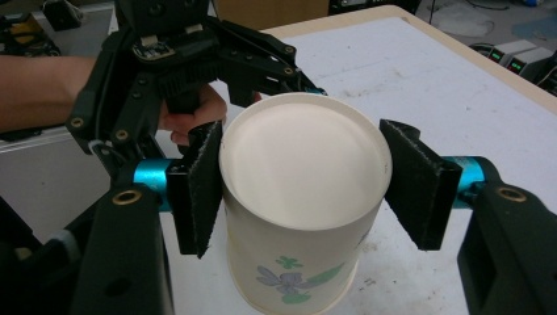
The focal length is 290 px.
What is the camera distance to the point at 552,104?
0.400 metres

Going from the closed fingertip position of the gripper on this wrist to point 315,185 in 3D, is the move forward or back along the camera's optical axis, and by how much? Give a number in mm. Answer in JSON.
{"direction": "back", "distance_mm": 31}

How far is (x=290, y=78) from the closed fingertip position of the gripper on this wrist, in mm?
78

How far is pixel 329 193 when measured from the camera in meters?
0.080

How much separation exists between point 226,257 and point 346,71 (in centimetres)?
32.8

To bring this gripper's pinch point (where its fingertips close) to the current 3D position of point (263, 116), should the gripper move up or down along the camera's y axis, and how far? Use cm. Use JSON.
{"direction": "up", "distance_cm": 2.0}

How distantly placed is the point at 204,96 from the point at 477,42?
2.246m

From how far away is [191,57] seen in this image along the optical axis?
16.6 cm

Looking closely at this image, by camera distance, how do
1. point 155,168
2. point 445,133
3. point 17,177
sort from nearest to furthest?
point 155,168
point 445,133
point 17,177

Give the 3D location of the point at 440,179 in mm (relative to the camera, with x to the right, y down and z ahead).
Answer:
(40, 5, 71)

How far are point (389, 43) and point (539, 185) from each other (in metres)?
0.313

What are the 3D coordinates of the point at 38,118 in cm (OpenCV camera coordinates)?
(-21.4, -3.4, 25.3)

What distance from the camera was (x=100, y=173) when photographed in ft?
3.713

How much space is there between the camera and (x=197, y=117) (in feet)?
0.671

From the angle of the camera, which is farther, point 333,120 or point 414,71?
point 414,71

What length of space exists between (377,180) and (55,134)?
5.162 feet

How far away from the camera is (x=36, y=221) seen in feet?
3.288

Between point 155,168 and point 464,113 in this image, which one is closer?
point 155,168

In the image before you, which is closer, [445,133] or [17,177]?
[445,133]

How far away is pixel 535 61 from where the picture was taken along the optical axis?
4.532ft

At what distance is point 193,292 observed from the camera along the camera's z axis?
23.3 cm

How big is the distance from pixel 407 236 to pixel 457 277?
48 mm

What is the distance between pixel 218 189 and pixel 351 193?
0.041m

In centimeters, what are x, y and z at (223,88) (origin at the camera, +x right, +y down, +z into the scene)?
(-7.9, -10.0, 41.5)

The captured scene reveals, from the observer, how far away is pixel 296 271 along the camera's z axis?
9.0 centimetres

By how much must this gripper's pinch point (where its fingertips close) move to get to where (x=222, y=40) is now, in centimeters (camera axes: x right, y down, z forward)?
(-4.5, -8.3, 7.4)

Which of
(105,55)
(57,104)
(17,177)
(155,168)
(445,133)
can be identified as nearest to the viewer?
(155,168)
